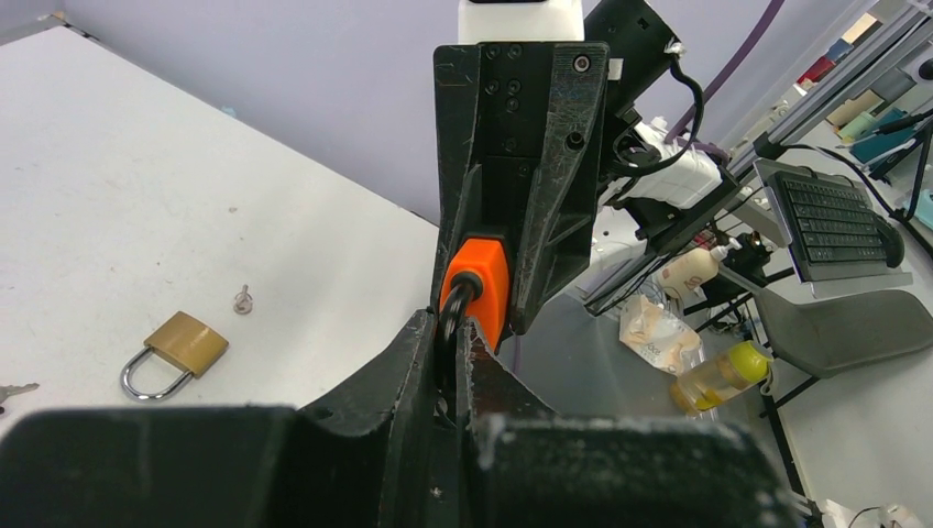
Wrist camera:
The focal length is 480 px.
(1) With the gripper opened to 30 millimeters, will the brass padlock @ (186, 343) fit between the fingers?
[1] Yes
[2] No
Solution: 2
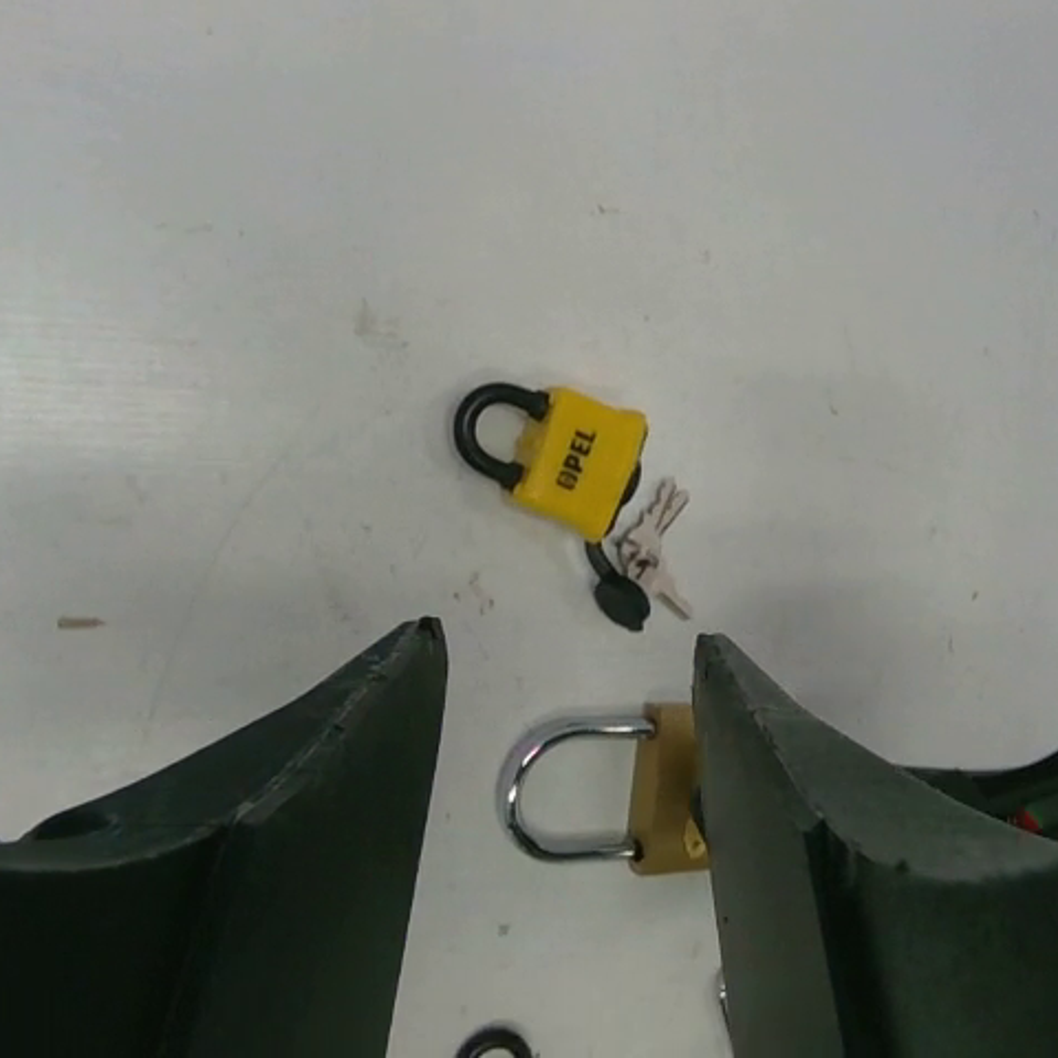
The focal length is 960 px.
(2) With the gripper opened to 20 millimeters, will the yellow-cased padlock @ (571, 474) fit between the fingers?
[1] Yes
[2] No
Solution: 2
